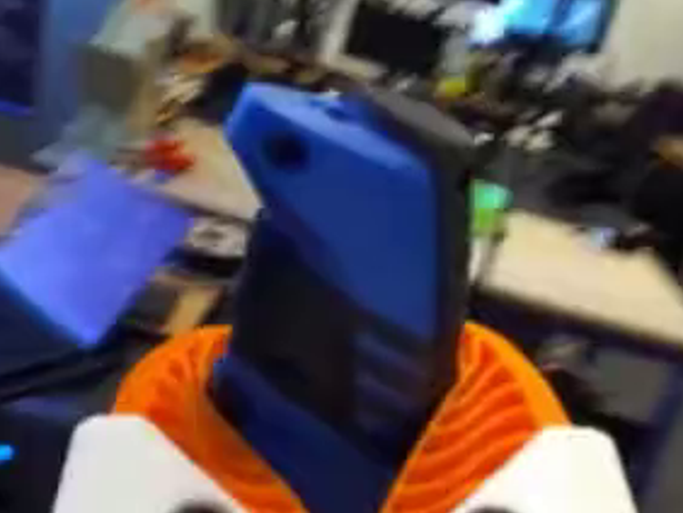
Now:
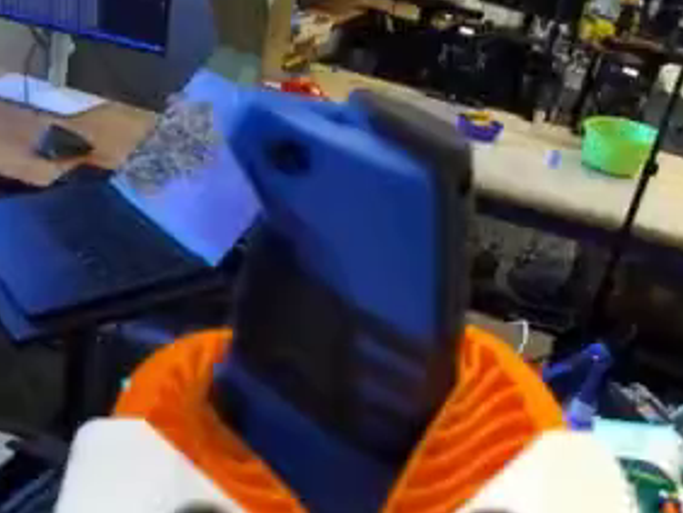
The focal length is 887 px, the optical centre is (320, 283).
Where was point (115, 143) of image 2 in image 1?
out of view
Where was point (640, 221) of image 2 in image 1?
[491, 280]
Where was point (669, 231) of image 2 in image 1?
[518, 288]
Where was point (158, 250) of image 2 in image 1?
[35, 331]
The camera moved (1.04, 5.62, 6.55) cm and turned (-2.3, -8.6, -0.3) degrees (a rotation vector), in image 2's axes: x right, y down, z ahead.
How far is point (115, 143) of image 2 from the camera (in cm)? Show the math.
In image 1: out of view, so can't triangulate
Depth ≈ 184.3 cm
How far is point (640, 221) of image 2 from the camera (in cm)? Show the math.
In image 1: (491, 280)
Lens distortion: small
Corrected for the turn = (491, 280) rotated by (2.3, 8.6, 0.3) degrees = (635, 245)
Shift in y = 245 - 221 = 24 px
Pixels from centre = 245 - 283 = -38 px
Depth = (focal length · move down - pixels from centre · move ahead) / shift = (887 · 5.62 - (-38) · 6.55) / 24 = (4984.94 - (-248.9)) / 24 = 5233.84 / 24 = 218.1 cm
